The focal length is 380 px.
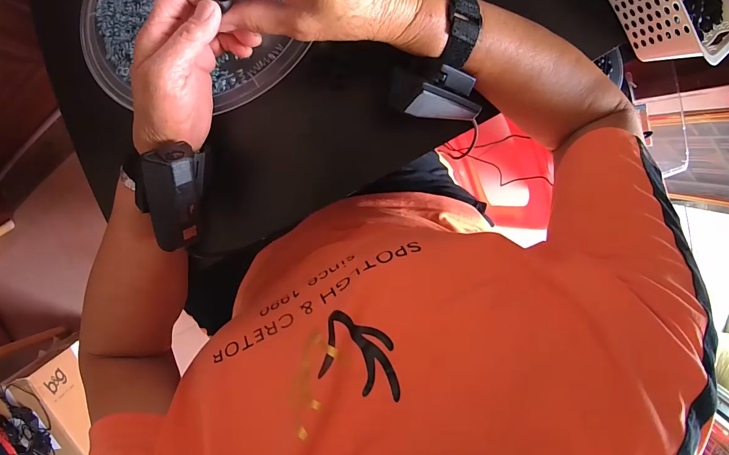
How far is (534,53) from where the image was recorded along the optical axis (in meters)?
0.24

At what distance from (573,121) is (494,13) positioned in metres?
0.11

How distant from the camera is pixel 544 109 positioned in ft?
0.87

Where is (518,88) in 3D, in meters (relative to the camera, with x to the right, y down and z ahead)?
(0.119, -0.099, 0.253)

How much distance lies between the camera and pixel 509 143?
3.147 feet

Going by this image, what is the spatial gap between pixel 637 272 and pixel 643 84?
2.224ft

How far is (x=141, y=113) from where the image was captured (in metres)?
0.20

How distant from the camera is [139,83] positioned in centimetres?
18.5

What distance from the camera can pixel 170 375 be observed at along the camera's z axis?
0.30 m

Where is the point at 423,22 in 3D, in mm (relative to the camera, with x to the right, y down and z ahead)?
(43, -128, 214)

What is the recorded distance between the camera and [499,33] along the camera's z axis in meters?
0.23

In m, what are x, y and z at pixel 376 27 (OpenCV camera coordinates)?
(0.012, -0.121, 0.209)

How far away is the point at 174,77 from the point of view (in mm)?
186

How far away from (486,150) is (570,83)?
28.64 inches

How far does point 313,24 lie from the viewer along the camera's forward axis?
195mm

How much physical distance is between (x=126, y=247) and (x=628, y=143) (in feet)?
1.24
